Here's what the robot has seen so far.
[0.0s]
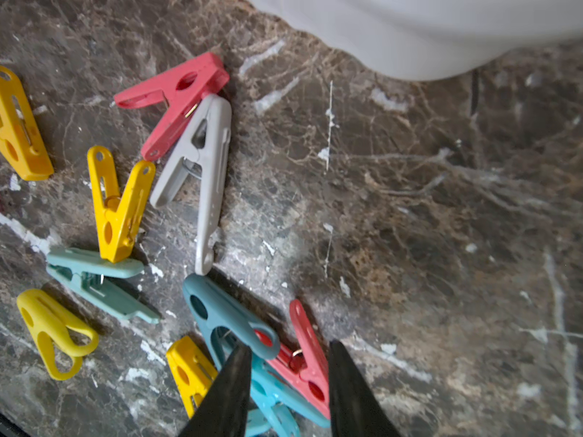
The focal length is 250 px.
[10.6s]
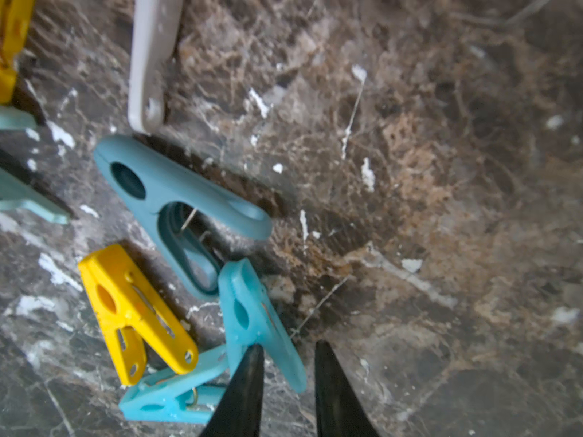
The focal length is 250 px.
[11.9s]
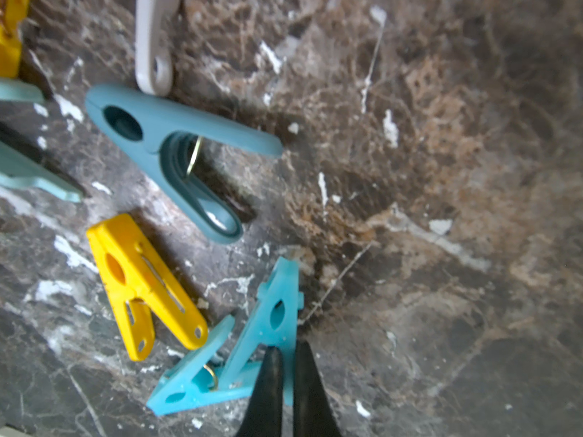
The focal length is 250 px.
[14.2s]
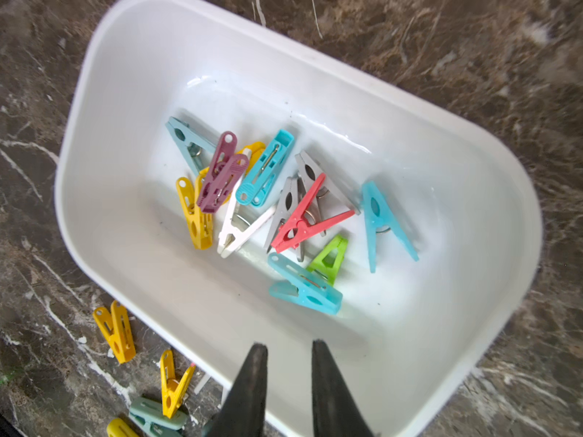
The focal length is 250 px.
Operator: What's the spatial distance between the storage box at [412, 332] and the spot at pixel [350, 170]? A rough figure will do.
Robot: About 103 mm
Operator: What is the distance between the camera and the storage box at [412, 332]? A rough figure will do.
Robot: About 150 mm
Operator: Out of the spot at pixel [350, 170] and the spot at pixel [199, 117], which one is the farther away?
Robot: The spot at pixel [199, 117]
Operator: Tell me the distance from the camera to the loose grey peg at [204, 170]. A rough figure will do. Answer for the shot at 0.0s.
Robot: About 108 mm
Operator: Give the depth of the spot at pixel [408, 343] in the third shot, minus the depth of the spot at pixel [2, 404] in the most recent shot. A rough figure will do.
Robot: -208 mm
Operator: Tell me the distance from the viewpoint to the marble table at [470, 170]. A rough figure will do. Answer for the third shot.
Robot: About 79 mm
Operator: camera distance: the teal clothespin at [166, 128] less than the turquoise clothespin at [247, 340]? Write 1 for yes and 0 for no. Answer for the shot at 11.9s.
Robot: 1
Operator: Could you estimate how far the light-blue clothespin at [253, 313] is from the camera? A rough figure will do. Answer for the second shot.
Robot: About 86 mm
